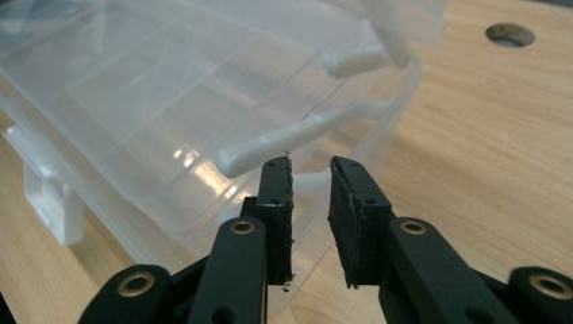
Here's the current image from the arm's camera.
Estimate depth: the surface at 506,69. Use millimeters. 307 millimeters.
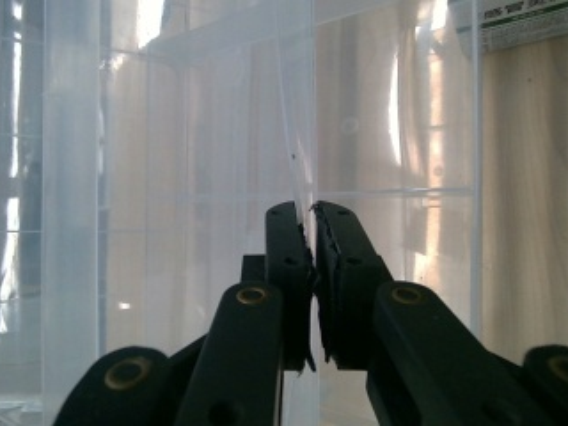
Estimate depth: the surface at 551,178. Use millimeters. 241 millimeters.
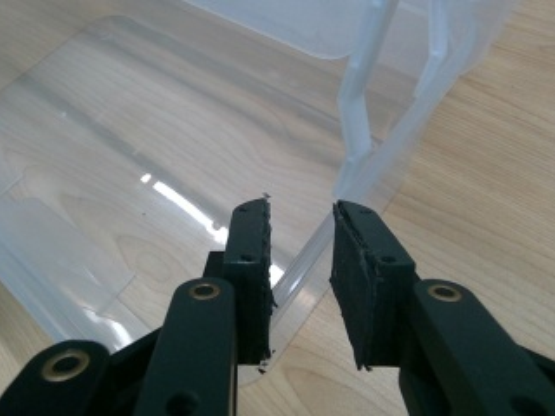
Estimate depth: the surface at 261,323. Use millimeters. 79 millimeters.
